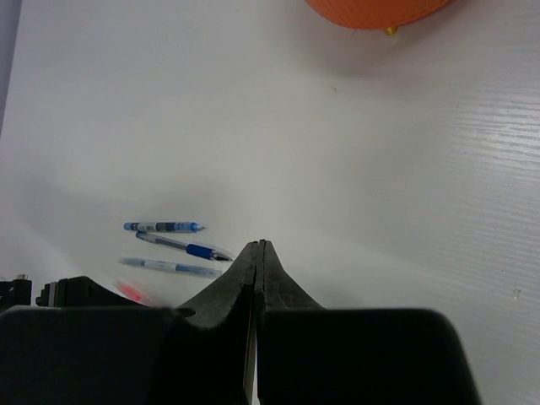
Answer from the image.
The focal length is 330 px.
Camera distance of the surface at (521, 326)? About 0.178 metres
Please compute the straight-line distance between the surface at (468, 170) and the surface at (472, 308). About 0.081 metres
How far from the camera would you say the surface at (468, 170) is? About 0.197 metres
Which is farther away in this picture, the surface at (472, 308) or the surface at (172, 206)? The surface at (172, 206)
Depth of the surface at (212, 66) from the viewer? About 0.322 metres
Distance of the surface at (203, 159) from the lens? About 0.321 metres
